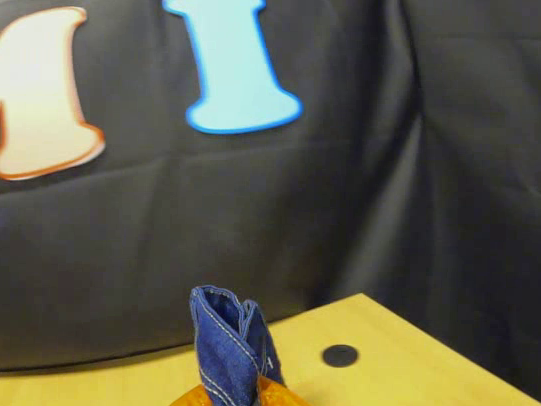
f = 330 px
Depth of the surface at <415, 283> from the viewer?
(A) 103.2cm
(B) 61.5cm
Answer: B
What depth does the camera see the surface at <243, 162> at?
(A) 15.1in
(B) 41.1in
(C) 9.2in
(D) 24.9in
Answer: A
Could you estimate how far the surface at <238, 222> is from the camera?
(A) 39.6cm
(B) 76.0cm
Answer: A
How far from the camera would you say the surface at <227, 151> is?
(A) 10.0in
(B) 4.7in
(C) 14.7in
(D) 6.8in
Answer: C
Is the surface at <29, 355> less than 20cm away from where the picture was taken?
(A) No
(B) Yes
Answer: A
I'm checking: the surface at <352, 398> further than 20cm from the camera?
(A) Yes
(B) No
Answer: A
